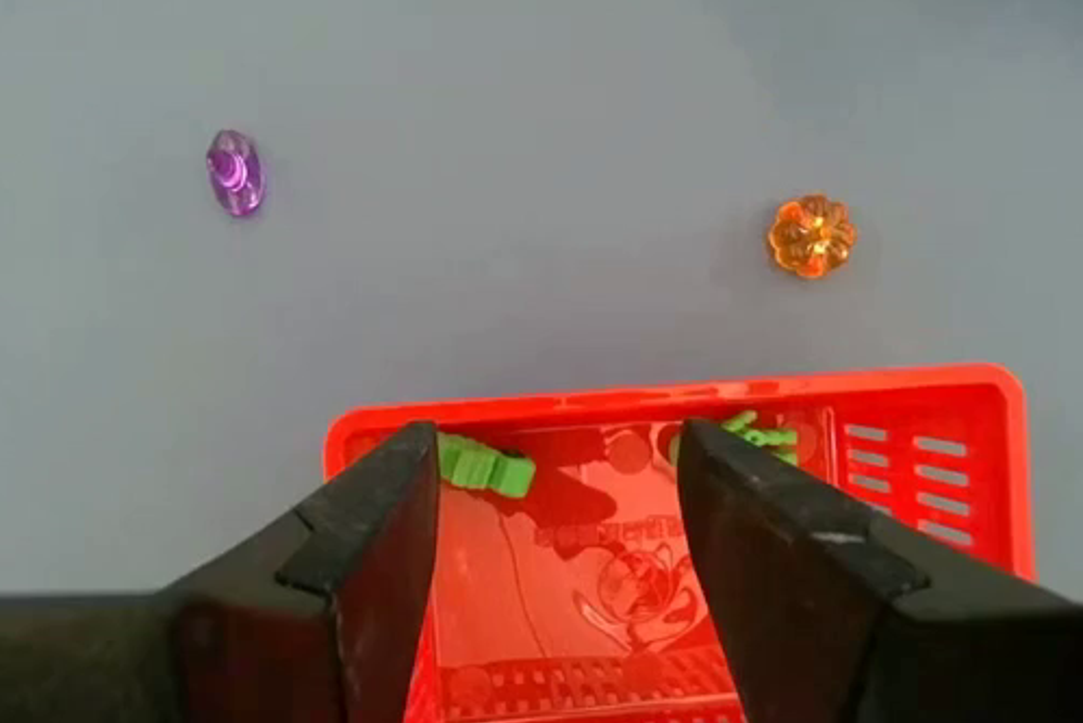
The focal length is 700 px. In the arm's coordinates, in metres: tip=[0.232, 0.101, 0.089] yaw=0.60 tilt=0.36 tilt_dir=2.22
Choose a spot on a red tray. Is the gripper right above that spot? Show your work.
Red tray: at (936, 478)
Going straight down, the gripper lands at: (553, 423)
Offset right in the picture ≈ 0.098 m
Offset up in the picture ≈ -0.016 m
Picture right, in the arm's axes = (cos(yaw), sin(yaw)) = (cos(0.60), sin(0.60)) = (0.825, 0.565)
Picture up, in the arm's axes = (-sin(yaw), cos(yaw)) = (-0.565, 0.825)
Move = offset right * picture right + offset up * picture up = 0.098 * (0.825, 0.565) + (-0.016) * (-0.565, 0.825) = (0.090, 0.042) m
New position = tip + move = (0.232, 0.101) + (0.090, 0.042) = (0.322, 0.143) m
Distance to move = sqrt(0.090^2 + 0.042^2) = 0.099 m
Lined up (within 0.02 m)? 0.099 >= 0.02, so no
